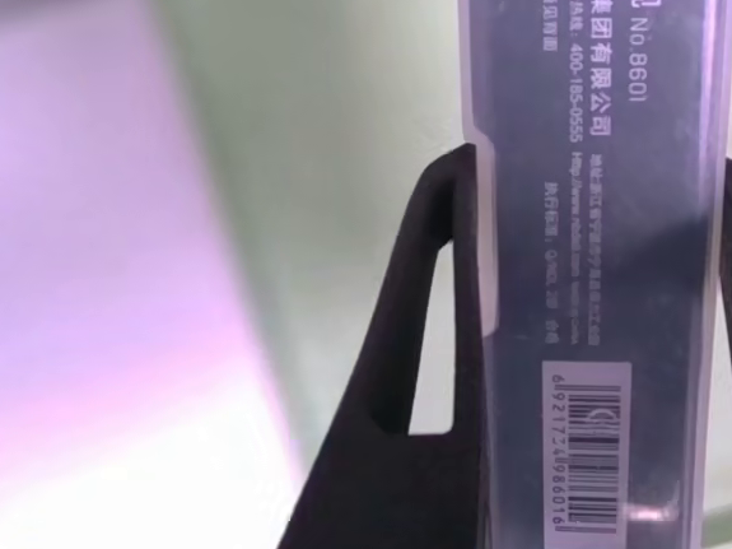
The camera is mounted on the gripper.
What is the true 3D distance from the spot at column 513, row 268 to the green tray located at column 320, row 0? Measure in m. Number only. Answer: 0.147
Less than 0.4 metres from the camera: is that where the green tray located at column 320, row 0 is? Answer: yes
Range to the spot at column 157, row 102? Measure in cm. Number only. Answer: 28.0
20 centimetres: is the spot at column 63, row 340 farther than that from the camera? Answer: yes
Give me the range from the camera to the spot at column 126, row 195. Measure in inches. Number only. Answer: 11.3
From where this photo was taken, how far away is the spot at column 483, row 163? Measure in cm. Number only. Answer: 14.6
